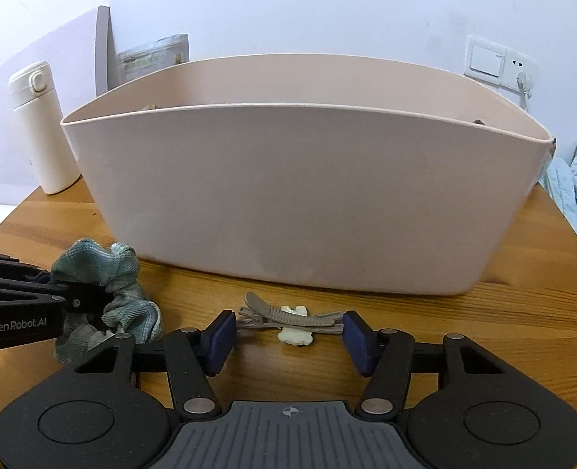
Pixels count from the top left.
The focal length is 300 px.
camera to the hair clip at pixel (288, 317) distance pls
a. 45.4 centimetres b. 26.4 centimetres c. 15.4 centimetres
c. 15.4 centimetres
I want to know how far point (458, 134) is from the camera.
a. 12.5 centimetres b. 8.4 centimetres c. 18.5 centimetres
b. 8.4 centimetres
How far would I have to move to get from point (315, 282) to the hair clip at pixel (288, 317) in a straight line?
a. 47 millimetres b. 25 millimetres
b. 25 millimetres
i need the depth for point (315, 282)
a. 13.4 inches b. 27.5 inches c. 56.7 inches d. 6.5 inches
d. 6.5 inches
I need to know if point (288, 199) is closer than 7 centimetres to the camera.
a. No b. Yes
a. No
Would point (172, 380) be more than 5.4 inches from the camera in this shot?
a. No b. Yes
a. No
